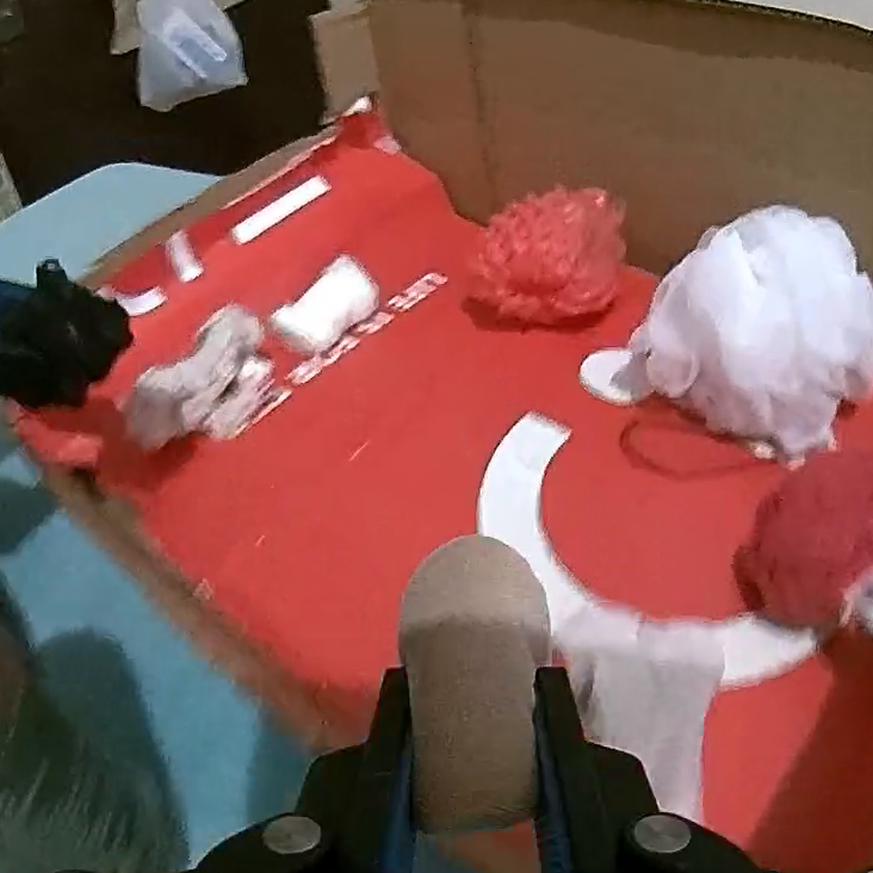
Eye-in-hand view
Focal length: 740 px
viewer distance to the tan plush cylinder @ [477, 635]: 11.3 cm.
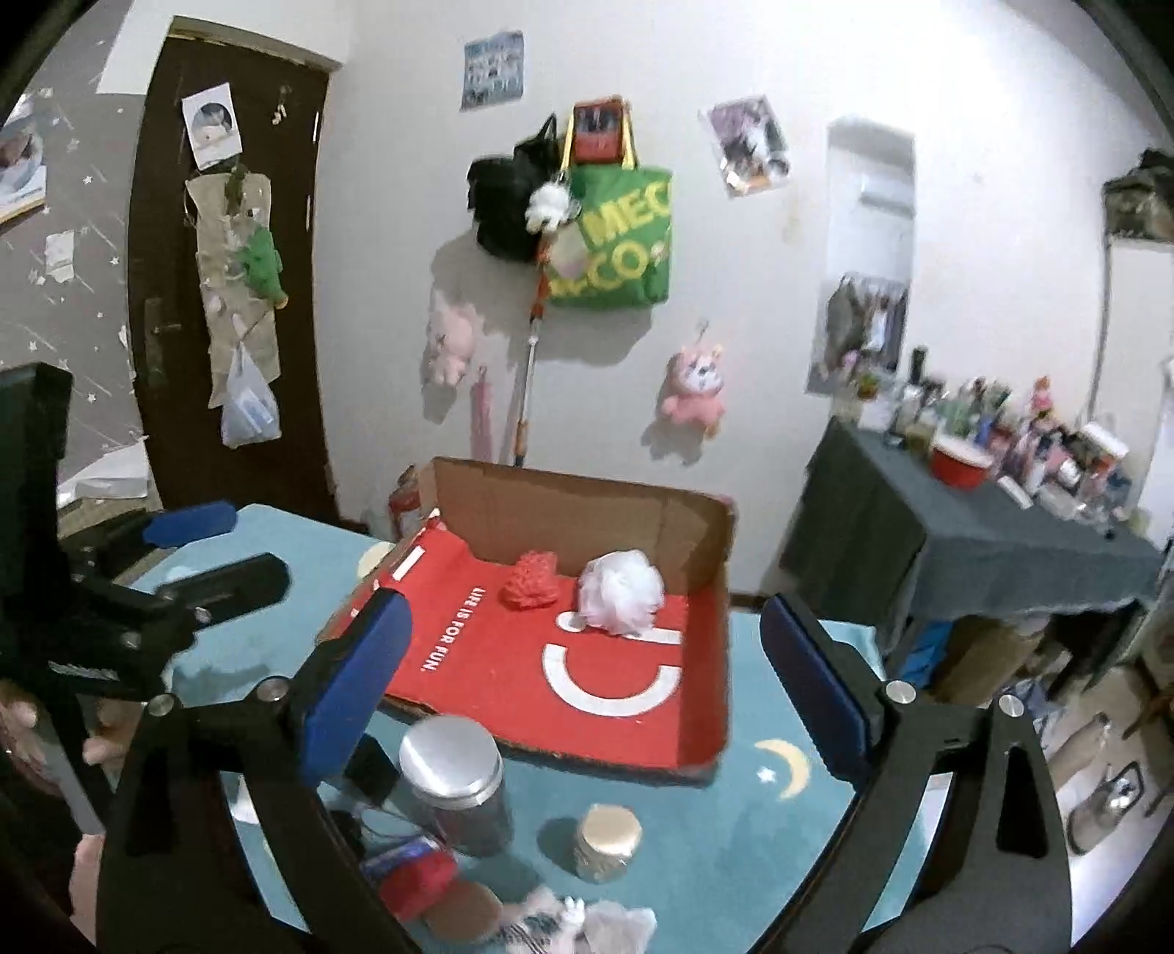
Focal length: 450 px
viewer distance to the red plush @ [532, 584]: 46.7 cm.
